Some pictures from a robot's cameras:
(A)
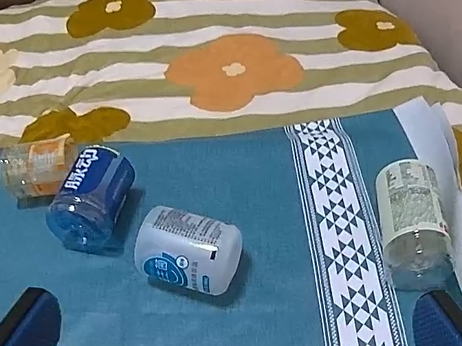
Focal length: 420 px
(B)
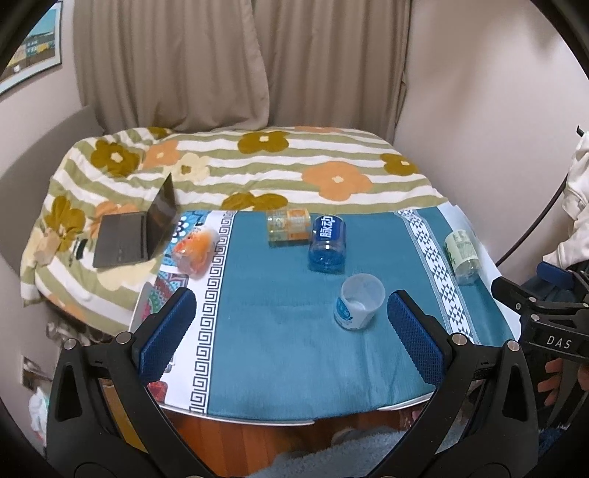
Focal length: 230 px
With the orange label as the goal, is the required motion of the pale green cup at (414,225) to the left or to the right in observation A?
left
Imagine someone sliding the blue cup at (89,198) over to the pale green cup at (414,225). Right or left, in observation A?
right
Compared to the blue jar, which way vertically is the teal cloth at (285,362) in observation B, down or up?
down
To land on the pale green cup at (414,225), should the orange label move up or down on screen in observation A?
down
